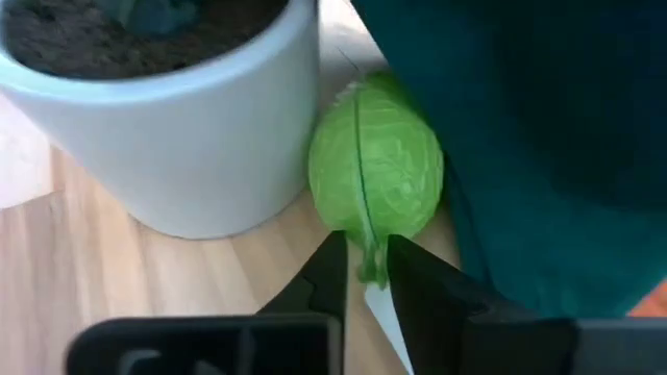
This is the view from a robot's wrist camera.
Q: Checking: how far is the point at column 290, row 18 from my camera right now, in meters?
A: 0.094 m
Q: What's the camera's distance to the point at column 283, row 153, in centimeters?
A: 11.8 cm
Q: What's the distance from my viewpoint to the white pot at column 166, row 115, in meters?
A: 0.082 m
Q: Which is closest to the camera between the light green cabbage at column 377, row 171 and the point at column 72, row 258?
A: the light green cabbage at column 377, row 171
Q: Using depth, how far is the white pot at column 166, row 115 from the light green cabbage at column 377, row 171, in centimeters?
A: 6.2 cm
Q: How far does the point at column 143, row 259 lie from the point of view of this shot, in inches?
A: 5.3 in
